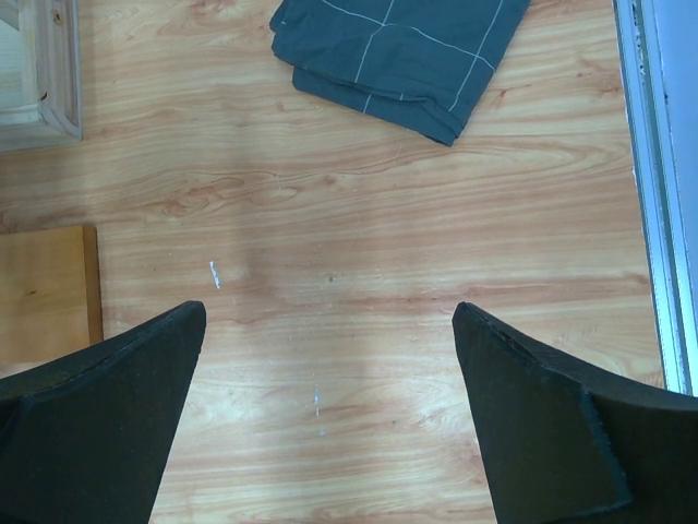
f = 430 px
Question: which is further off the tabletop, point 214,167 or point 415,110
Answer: point 415,110

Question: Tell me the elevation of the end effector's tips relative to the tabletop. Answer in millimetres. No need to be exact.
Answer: 228 millimetres

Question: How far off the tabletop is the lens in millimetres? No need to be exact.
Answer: 377 millimetres

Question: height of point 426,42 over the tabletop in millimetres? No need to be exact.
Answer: 29 millimetres

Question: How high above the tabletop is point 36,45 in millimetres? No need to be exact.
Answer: 50 millimetres

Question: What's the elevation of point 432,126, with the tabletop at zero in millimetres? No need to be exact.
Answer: 21 millimetres

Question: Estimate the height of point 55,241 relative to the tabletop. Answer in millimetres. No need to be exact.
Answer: 21 millimetres

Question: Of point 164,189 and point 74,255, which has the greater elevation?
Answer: point 74,255

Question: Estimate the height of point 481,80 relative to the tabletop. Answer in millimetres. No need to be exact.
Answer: 19 millimetres

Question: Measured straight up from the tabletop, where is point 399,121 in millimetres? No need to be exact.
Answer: 17 millimetres

